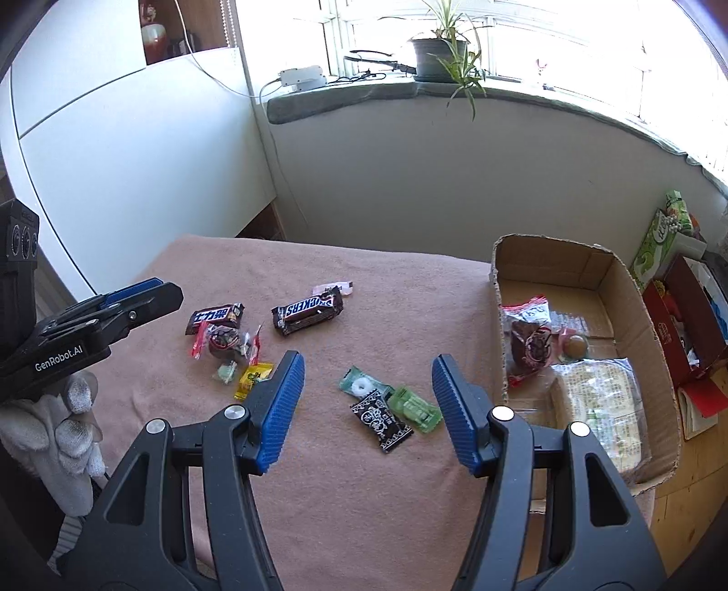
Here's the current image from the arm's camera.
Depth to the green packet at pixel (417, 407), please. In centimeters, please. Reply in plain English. From the viewpoint of this photo, the green packet at pixel (417, 407) is 21.3 cm away.
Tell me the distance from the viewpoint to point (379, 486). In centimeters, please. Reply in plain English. Point (379, 486) is at a depth of 17.2 cm.
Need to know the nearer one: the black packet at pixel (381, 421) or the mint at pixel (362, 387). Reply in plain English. The nearer to the camera, of the black packet at pixel (381, 421) and the mint at pixel (362, 387), is the black packet.
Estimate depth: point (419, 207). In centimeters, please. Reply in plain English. The camera sees point (419, 207) at a depth of 71.9 cm.
